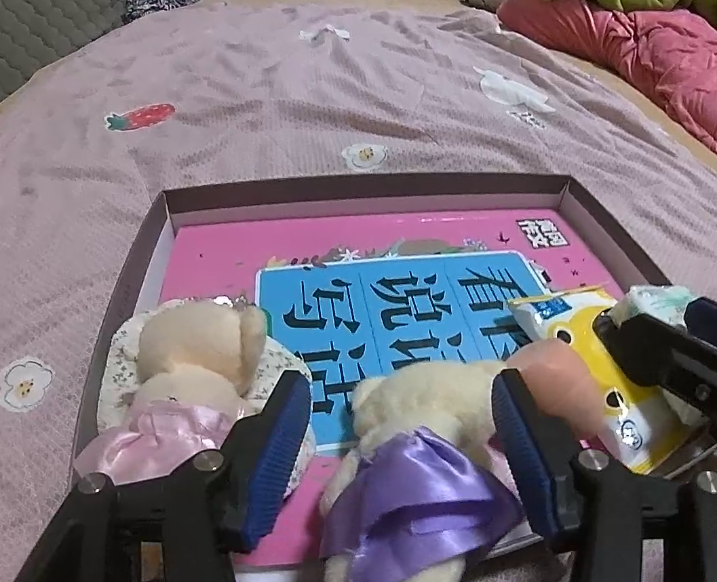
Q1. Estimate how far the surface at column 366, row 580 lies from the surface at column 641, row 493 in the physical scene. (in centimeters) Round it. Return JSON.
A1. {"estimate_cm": 6}

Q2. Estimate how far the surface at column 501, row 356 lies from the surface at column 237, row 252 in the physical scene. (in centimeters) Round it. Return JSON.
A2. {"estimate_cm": 16}

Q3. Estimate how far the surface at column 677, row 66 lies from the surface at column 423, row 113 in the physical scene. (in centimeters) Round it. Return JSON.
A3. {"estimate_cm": 65}

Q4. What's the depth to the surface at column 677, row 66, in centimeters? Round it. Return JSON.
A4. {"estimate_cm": 55}

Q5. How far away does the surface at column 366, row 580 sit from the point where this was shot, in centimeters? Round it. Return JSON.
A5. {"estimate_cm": 8}

